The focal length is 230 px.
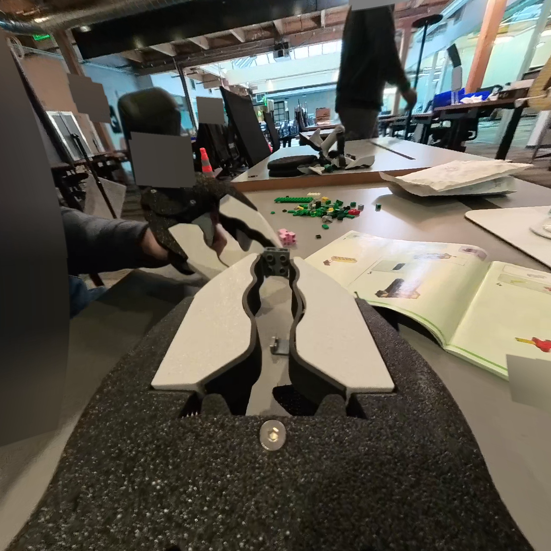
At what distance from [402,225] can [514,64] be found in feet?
21.11

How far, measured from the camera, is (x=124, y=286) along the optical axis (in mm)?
329

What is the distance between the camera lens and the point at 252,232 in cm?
23.9

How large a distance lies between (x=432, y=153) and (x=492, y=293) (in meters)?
0.86

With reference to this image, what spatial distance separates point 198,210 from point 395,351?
0.756 ft

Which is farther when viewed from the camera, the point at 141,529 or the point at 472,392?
the point at 472,392

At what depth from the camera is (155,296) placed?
0.981 feet

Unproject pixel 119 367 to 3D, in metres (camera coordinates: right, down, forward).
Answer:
(-0.045, 0.027, 0.067)

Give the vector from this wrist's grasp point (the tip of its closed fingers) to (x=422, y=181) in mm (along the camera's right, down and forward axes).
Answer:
(303, -185, 334)

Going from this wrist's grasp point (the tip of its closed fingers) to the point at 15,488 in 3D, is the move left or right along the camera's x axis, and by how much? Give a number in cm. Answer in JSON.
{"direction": "left", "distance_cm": 15.6}

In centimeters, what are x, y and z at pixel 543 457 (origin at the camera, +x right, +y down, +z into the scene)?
(14.7, 10.0, 12.7)

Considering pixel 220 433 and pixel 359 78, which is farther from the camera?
pixel 359 78

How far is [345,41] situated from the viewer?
1.43m

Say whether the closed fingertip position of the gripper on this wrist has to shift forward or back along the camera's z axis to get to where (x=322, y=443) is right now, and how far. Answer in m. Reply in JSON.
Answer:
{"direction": "back", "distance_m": 0.095}

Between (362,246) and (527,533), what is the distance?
0.30m

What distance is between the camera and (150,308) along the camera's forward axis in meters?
0.28

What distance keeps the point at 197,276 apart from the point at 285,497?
312 mm

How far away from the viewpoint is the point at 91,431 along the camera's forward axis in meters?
0.05

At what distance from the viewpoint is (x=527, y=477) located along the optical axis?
0.12 m

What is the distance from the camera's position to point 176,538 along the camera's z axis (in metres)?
0.04

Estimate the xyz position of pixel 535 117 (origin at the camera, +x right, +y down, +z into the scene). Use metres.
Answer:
(4.716, -2.864, 4.191)

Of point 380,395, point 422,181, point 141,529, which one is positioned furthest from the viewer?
point 422,181

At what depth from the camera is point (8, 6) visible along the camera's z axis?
359.1cm

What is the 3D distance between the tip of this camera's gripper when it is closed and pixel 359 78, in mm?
1890

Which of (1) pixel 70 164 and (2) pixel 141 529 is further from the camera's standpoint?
(1) pixel 70 164

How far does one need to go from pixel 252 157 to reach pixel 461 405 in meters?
1.18

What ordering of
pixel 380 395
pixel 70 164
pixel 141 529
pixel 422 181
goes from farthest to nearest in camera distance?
pixel 70 164
pixel 422 181
pixel 380 395
pixel 141 529
